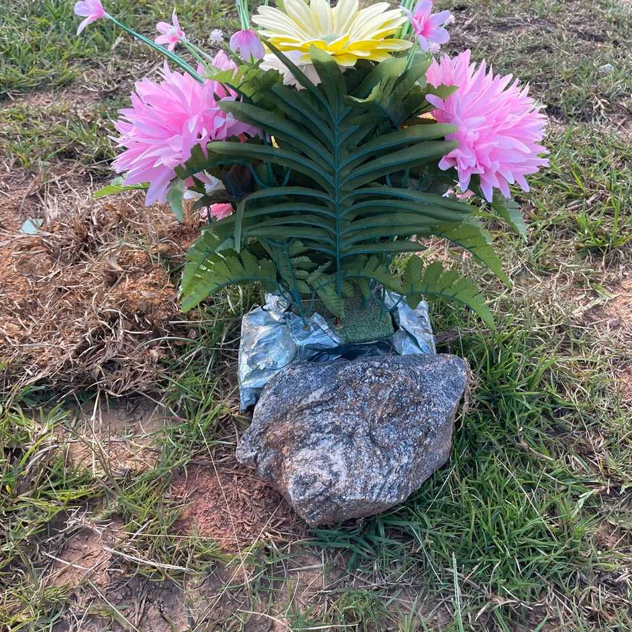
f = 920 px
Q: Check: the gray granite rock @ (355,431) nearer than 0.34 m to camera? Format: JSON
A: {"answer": false}
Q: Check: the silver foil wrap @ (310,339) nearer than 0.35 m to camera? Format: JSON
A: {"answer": false}
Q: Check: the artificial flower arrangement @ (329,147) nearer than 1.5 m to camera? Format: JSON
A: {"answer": true}
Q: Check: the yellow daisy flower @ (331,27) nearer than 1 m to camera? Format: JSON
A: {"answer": true}
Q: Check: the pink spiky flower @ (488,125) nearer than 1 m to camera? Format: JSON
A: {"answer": true}
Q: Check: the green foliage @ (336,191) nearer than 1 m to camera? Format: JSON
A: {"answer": true}
